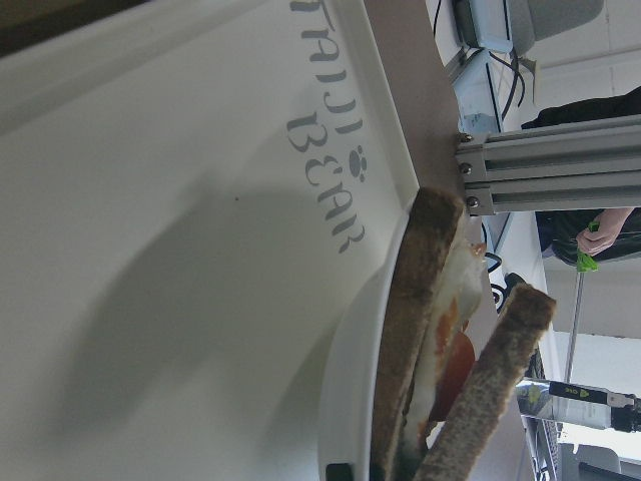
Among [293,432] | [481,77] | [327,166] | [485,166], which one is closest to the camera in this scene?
[293,432]

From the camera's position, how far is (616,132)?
1.075ft

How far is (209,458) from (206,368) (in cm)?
3.4

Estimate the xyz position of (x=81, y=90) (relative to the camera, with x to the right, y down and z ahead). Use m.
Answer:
(-0.071, -0.045, 0.137)

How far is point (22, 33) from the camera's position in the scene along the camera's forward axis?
125 millimetres

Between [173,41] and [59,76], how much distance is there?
0.046 meters

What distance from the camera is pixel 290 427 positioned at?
0.699 feet

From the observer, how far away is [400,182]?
11.93 inches

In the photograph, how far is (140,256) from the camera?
15.2 cm

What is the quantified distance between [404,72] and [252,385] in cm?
22.9

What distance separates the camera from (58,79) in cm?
13.1

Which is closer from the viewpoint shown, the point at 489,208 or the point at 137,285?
the point at 137,285

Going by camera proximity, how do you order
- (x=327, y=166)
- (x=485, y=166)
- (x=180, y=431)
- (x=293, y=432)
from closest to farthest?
1. (x=180, y=431)
2. (x=293, y=432)
3. (x=327, y=166)
4. (x=485, y=166)

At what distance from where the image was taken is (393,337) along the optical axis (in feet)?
0.471

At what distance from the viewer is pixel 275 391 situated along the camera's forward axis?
0.205 metres

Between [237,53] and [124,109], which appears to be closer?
[124,109]

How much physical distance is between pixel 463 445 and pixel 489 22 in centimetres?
78.3

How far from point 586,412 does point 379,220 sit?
736 millimetres

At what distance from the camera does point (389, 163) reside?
0.293 m

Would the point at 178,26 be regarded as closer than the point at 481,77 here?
Yes

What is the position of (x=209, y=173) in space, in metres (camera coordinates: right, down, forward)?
(-0.042, -0.026, 0.177)

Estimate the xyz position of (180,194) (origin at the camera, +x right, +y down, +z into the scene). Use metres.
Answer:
(-0.050, -0.017, 0.166)

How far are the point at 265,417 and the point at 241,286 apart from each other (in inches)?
2.32
